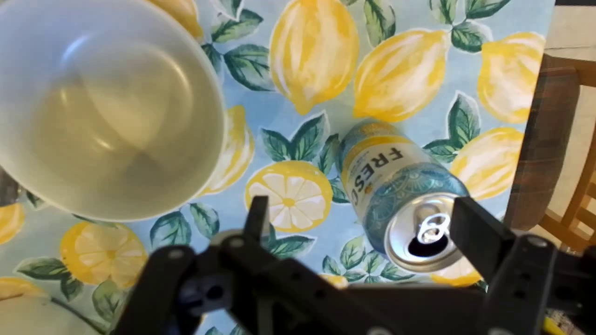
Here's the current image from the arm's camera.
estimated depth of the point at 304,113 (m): 0.28
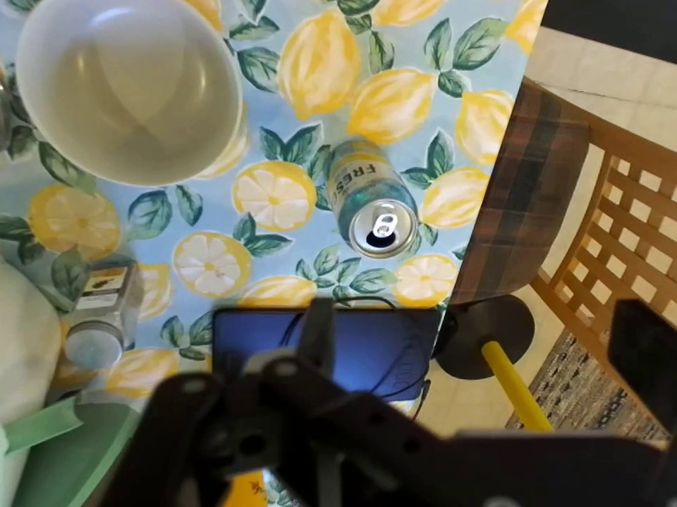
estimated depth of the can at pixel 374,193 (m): 0.39
